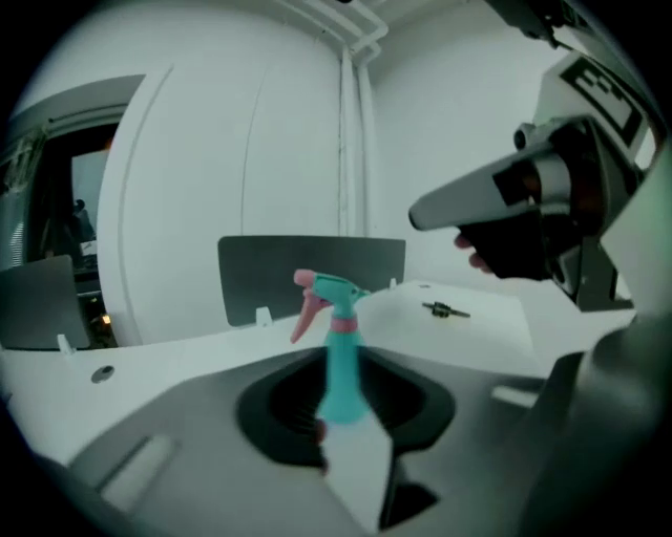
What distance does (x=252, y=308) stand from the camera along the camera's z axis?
381 mm

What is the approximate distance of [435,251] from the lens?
825 mm

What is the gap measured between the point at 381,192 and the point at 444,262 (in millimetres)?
613

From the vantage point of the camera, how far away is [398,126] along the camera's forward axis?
839 millimetres

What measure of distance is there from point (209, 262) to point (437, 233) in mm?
1086

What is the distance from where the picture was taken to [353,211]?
78.8 centimetres

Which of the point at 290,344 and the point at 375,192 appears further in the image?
the point at 375,192

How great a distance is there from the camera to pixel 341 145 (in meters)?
0.769

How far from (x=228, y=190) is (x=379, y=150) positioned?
1.017 meters

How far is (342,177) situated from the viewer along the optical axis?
2.598 ft

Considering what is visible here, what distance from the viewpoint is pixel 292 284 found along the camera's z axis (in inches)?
17.63

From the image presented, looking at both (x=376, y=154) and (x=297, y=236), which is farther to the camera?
(x=376, y=154)

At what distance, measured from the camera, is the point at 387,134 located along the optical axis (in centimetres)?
90.2

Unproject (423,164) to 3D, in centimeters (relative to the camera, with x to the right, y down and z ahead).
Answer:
(51.1, -62.7, 78.8)

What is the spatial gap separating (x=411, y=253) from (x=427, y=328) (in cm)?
63.2

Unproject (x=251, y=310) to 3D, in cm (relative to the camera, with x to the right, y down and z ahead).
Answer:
(-23.0, 11.4, 37.9)

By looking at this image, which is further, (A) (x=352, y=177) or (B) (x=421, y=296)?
(A) (x=352, y=177)

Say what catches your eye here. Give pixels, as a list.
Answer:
- bottle [338,362]
